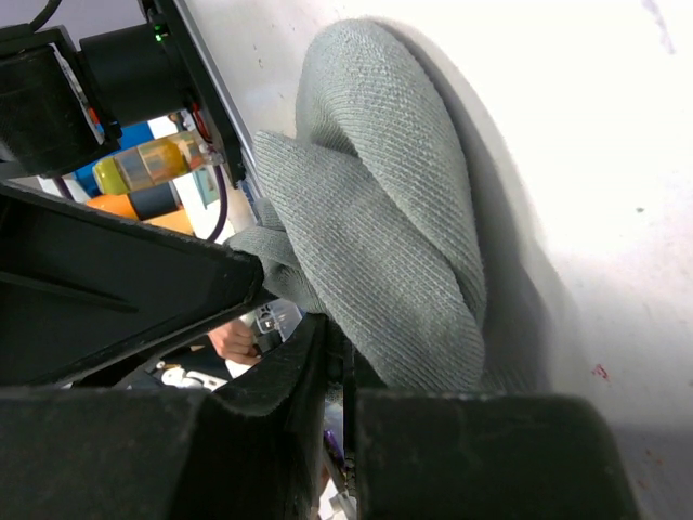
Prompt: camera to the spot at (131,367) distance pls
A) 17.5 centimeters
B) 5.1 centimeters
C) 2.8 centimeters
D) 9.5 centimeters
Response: A

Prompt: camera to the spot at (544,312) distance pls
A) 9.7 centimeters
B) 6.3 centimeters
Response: B

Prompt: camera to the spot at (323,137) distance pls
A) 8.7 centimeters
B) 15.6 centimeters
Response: A

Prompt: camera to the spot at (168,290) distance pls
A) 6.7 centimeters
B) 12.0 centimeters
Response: B

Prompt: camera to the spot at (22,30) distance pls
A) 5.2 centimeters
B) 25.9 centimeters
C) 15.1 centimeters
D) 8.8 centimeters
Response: B

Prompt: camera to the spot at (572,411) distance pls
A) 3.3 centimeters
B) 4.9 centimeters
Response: A

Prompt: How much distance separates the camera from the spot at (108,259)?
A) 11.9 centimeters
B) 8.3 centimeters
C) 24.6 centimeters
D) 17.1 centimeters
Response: A

